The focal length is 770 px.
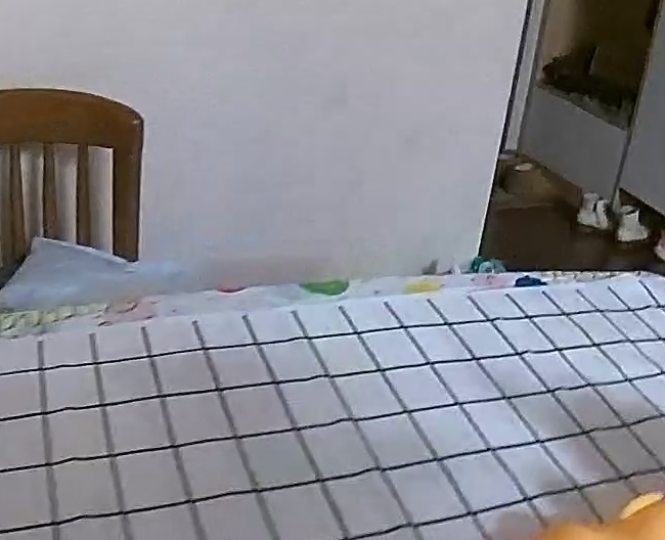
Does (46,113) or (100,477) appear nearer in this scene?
(100,477)

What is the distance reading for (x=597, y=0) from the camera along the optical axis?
2.95 metres

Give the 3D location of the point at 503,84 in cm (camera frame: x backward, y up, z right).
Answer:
(-142.0, 36.4, 32.1)

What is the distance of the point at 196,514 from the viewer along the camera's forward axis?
15.64 inches

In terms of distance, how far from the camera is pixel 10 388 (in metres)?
0.47

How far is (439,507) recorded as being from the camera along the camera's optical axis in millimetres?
419

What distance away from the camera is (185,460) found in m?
0.43

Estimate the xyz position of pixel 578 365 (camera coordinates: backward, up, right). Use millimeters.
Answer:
(-568, -70, 190)

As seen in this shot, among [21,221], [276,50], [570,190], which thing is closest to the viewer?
[21,221]

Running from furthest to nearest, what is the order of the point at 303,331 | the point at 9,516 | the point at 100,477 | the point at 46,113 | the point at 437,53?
1. the point at 437,53
2. the point at 46,113
3. the point at 303,331
4. the point at 100,477
5. the point at 9,516

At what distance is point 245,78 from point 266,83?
0.04 meters

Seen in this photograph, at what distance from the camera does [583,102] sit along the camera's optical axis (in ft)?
9.48

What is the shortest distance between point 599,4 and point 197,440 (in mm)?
3031

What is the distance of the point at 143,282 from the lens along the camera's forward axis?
1.05m

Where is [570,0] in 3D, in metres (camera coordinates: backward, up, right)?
(-3.006, 1.174, 0.975)

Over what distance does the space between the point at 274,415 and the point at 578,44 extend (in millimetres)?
3000

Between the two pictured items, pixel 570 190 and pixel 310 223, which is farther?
pixel 570 190

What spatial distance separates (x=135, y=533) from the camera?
37.9cm

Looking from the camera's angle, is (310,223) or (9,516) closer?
(9,516)

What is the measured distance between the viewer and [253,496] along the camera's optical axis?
0.41 metres

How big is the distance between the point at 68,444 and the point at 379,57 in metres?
1.01

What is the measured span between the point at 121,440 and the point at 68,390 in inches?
2.50

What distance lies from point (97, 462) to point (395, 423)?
189mm
